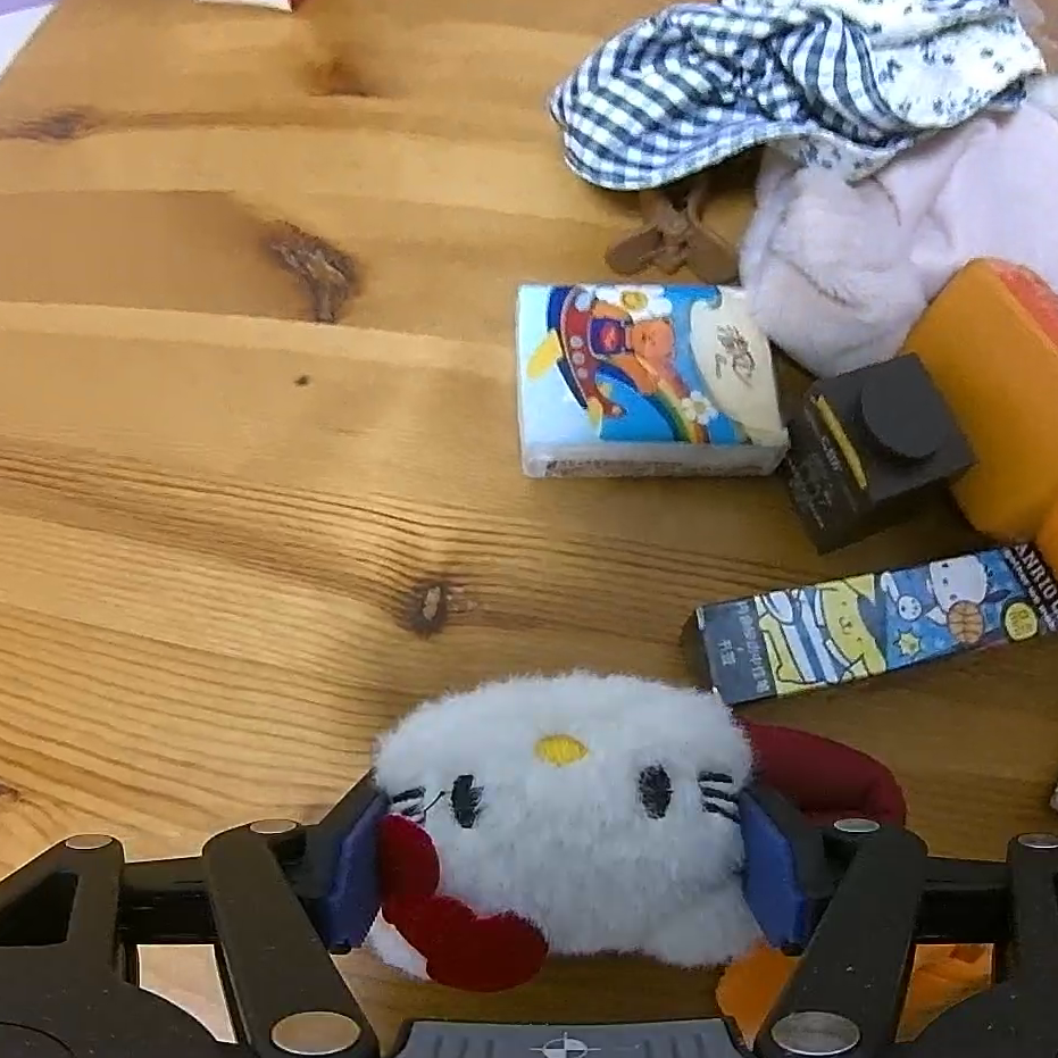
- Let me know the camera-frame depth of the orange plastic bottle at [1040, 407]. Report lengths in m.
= 0.175
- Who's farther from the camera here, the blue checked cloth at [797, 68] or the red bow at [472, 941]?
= blue checked cloth
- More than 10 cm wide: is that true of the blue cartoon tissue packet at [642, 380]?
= No.
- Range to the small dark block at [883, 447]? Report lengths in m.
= 0.184
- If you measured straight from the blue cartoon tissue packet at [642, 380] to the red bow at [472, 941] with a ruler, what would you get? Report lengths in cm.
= 14.0
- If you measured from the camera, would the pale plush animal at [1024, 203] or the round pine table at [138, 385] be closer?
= pale plush animal
